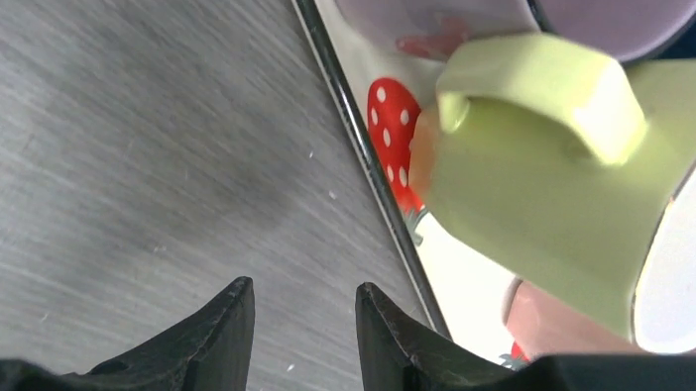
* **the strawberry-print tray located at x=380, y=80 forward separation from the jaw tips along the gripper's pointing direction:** 8.2 cm.
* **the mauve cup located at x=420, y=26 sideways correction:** Right by 3.6 cm.
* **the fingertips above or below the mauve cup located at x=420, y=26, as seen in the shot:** Below.
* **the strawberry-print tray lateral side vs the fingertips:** Right.
